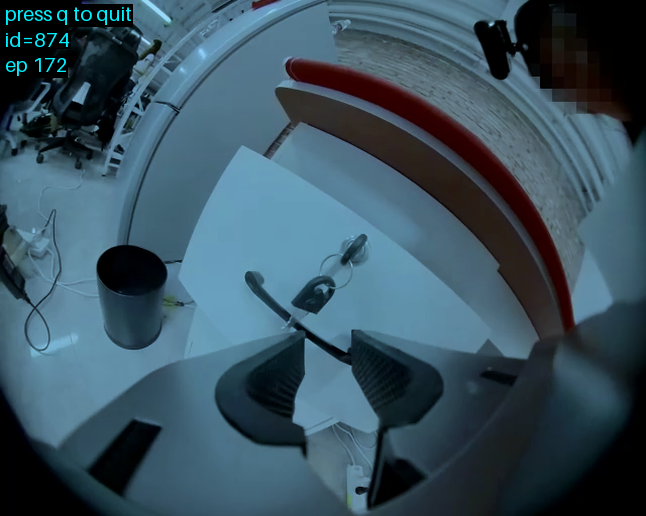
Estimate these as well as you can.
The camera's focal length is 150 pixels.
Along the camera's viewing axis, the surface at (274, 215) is 4.4 inches out.
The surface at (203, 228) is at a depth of 4.9 inches.
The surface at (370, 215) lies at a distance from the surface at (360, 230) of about 2.5 inches.
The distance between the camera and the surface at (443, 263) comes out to 5.8 inches.
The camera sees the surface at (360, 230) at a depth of 4.2 inches.
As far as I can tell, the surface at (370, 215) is 6.3 inches from the camera.
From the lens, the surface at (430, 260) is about 5.9 inches away.
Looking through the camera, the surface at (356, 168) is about 6.3 inches away.
